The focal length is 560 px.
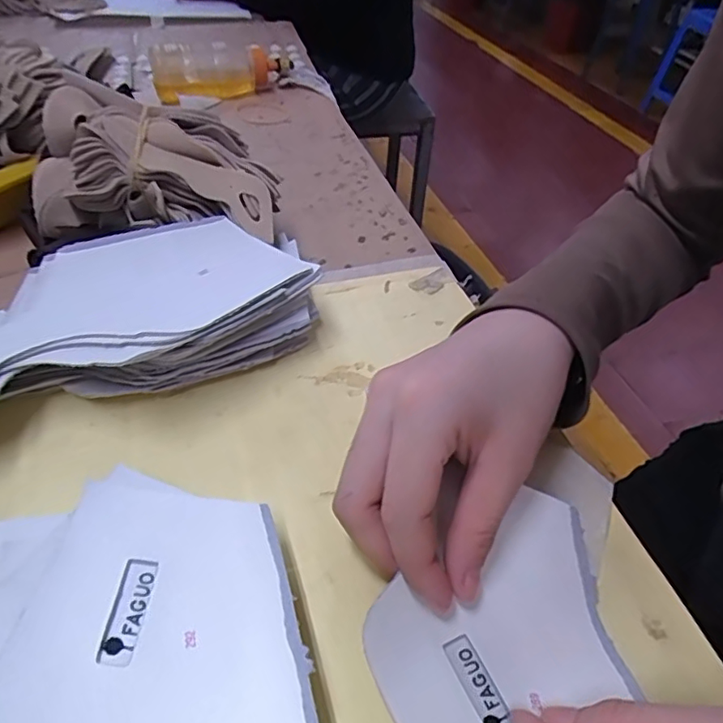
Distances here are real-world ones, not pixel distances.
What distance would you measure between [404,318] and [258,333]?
0.320 ft

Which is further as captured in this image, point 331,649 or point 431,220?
point 431,220

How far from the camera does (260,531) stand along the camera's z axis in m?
0.217

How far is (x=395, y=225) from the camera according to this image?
16.57 inches

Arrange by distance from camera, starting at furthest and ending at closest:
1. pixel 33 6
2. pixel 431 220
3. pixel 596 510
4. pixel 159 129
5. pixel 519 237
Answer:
1. pixel 519 237
2. pixel 431 220
3. pixel 33 6
4. pixel 159 129
5. pixel 596 510

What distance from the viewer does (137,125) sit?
327mm

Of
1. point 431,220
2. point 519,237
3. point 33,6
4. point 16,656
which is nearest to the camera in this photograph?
point 16,656

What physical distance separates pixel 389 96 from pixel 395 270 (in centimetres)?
91.0

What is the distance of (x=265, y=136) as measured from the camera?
1.720 feet

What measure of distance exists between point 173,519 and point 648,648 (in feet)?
0.617

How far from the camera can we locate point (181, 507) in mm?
221

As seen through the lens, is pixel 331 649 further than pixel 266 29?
No

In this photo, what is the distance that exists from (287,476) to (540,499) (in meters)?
0.113

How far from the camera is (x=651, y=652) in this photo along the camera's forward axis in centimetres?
21.4

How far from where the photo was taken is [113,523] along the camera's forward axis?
212mm

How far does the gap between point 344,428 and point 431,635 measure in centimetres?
10.6

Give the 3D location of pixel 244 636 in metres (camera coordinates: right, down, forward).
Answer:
(-0.039, 0.092, 0.189)

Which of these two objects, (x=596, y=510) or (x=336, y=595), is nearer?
(x=336, y=595)

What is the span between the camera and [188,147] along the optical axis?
0.330 metres

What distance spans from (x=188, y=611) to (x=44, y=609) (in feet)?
0.151

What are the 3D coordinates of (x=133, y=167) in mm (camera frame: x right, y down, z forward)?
(-128, -109, 317)

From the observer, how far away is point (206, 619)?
193mm

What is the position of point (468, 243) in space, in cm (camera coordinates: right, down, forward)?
(34.5, -37.9, 181.3)
